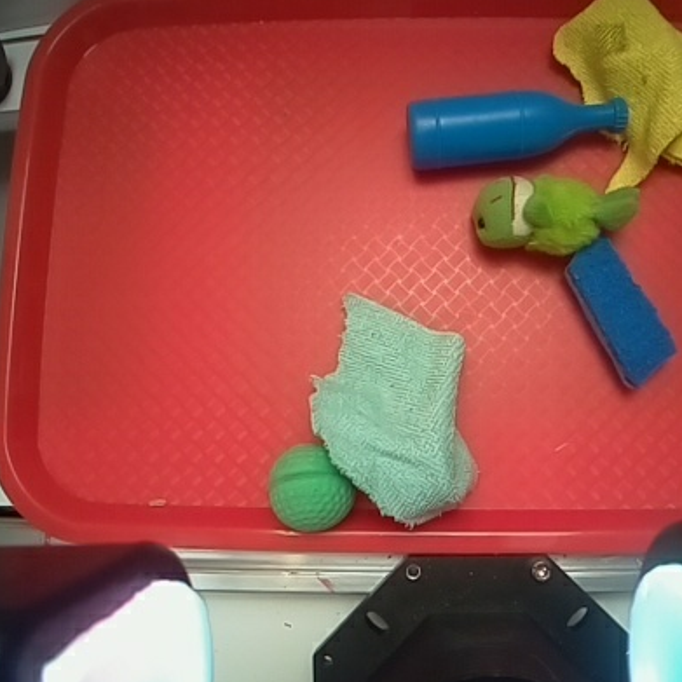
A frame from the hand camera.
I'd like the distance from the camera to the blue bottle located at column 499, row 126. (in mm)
279 mm

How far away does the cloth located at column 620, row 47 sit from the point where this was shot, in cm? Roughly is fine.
28 cm

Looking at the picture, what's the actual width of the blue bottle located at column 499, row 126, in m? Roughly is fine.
0.03 m

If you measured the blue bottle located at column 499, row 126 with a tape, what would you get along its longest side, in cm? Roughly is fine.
11 cm

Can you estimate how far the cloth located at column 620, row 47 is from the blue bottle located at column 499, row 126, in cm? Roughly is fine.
8 cm

